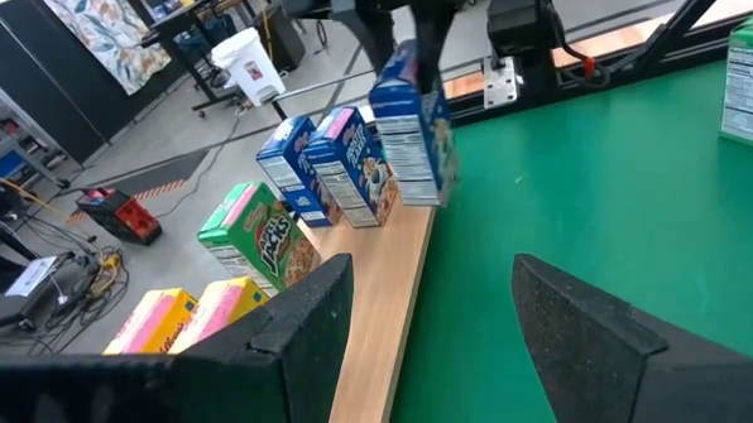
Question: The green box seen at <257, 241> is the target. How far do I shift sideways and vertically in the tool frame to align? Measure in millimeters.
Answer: 145 mm to the left / 116 mm down

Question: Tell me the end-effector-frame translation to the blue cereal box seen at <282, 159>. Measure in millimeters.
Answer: 137 mm to the left / 57 mm down / 341 mm forward

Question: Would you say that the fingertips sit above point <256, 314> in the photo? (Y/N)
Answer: Y

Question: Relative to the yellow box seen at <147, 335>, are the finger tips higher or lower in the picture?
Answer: higher

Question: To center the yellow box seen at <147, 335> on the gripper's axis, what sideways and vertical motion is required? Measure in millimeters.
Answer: 191 mm to the left / 137 mm down

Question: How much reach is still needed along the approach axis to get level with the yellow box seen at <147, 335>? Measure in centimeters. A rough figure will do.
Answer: about 15 cm

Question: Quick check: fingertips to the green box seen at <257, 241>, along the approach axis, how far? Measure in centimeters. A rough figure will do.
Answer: about 26 cm

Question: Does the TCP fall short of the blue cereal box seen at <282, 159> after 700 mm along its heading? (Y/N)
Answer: N

